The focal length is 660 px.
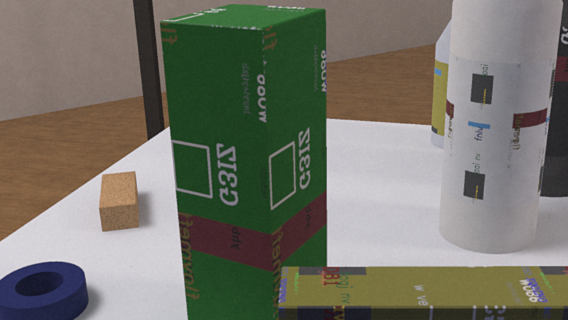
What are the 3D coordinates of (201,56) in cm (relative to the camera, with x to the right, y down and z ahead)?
(-4.3, -5.4, 34.4)

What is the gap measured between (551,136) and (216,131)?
0.359m

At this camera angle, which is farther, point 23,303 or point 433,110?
point 433,110

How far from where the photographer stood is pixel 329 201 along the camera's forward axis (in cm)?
61.2

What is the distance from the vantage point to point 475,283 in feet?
1.026

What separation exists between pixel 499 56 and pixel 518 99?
3.4cm

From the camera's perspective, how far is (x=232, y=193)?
0.364 meters

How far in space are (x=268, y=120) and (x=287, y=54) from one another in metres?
0.036

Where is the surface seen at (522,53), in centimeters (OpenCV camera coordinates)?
(16.4, -7.3, 45.6)

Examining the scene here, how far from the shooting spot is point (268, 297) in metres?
0.375

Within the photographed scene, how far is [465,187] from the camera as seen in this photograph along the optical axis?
504mm

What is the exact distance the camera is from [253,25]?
1.079 ft

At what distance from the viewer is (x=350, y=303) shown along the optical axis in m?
0.300

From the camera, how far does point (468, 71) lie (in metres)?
0.476

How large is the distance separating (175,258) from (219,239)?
15.1 cm

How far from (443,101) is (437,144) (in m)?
0.051

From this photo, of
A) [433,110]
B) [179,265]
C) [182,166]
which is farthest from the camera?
[433,110]

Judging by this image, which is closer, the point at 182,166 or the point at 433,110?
the point at 182,166

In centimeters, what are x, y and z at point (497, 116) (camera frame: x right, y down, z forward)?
(15.3, -3.1, 47.4)

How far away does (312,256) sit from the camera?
0.411 metres

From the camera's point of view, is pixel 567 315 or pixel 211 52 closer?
pixel 567 315

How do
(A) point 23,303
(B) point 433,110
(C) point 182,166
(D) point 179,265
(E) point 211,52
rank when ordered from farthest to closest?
1. (B) point 433,110
2. (D) point 179,265
3. (A) point 23,303
4. (C) point 182,166
5. (E) point 211,52

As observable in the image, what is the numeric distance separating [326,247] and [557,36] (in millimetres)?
223
